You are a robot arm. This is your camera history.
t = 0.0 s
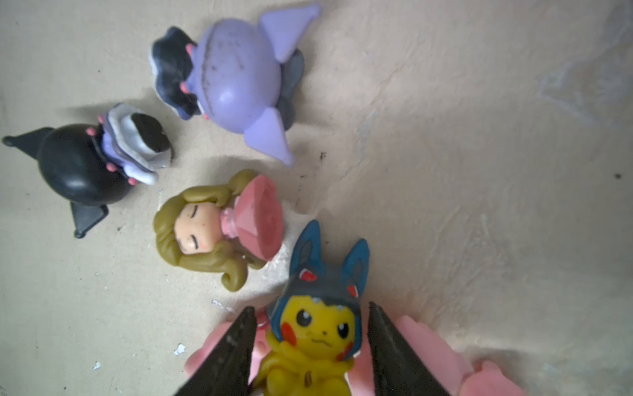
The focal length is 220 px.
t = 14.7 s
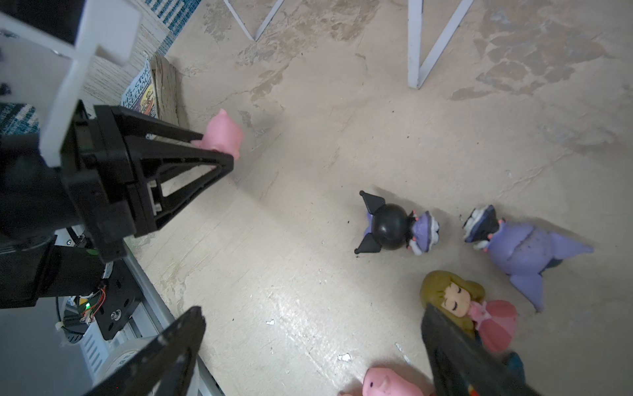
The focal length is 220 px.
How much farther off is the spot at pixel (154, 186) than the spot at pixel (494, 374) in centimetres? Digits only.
9.8
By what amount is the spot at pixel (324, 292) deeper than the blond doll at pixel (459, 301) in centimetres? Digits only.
6.6
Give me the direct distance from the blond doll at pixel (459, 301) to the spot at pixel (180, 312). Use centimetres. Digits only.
30.1
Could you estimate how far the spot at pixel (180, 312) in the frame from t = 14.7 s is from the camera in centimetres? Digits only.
27.8
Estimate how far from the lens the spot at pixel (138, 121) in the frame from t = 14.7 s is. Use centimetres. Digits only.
16.9
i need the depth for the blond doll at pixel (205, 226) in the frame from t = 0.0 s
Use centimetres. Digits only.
8.9
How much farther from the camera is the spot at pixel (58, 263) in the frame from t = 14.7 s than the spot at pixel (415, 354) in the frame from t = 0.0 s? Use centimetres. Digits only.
22.0
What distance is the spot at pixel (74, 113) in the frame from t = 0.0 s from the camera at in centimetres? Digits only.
12.9
